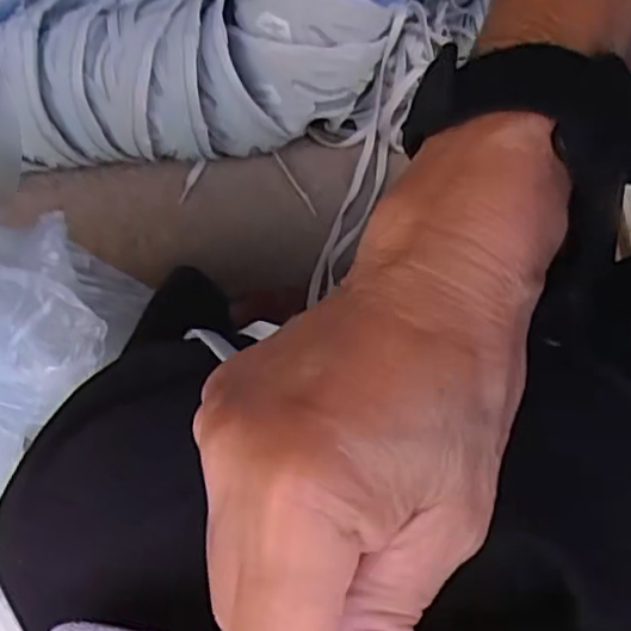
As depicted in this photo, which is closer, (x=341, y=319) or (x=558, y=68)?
(x=341, y=319)

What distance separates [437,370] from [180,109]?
18.70 inches

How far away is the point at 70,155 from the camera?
0.633m

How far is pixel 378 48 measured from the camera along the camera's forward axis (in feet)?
1.971

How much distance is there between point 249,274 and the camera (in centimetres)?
64.9

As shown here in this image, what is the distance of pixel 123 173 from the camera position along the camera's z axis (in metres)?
0.678

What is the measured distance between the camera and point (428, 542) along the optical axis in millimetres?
172

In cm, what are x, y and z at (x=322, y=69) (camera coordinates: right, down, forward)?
(0.5, -18.9, 58.3)

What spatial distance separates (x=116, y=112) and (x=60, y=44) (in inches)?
2.63

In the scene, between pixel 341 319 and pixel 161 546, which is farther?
pixel 161 546

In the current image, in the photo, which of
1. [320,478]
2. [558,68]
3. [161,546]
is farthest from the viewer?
[161,546]

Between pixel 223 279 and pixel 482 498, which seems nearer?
pixel 482 498

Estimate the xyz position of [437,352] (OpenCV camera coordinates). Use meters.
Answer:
(0.027, 0.008, 0.174)

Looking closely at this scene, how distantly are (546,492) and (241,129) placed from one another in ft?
1.447

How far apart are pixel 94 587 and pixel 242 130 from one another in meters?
0.453

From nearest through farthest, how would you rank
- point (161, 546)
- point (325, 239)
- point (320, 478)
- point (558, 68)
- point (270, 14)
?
point (320, 478) < point (558, 68) < point (161, 546) < point (270, 14) < point (325, 239)

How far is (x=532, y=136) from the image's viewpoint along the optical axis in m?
0.194

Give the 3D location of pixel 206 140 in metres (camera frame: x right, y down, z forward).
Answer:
(-0.089, -0.144, 0.620)

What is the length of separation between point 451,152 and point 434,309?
50mm

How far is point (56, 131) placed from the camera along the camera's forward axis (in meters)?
0.611

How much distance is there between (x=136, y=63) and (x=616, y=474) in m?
0.468

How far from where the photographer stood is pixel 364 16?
0.581 m

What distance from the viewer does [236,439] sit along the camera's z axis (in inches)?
6.61
